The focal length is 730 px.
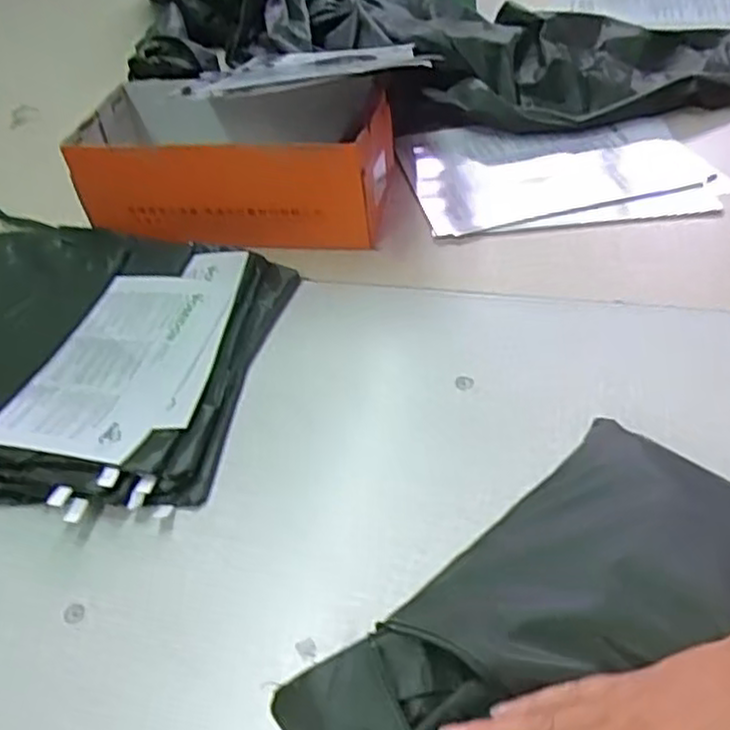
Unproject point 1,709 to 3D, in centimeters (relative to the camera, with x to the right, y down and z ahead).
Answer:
(-22.0, 20.8, 44.2)

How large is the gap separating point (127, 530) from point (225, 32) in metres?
0.901

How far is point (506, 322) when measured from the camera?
2.076ft

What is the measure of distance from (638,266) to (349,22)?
0.521m

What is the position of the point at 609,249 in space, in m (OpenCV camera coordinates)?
(0.234, -0.111, 0.700)

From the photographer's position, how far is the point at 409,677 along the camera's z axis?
0.363 m

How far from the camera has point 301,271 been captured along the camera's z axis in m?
0.716

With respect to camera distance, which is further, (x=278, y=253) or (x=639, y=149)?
(x=639, y=149)

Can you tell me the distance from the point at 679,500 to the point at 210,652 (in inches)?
11.58

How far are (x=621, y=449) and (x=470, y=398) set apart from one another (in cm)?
14.8

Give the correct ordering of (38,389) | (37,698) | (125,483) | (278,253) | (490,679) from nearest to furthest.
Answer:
(490,679)
(37,698)
(125,483)
(38,389)
(278,253)

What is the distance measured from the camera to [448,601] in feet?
1.266

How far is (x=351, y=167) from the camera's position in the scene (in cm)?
67.6

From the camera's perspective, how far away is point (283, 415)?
0.589 m

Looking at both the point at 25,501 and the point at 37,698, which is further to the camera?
the point at 25,501

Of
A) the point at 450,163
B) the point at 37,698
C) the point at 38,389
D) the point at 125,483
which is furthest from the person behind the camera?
the point at 450,163

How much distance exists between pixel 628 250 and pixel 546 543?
0.392 m

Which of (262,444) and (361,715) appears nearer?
(361,715)

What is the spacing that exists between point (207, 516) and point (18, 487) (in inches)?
5.75

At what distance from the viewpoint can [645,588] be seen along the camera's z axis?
0.373 meters

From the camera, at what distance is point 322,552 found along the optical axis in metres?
0.494

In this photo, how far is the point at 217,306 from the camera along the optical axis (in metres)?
0.658

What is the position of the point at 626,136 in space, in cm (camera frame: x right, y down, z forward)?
(31.2, -27.3, 87.2)
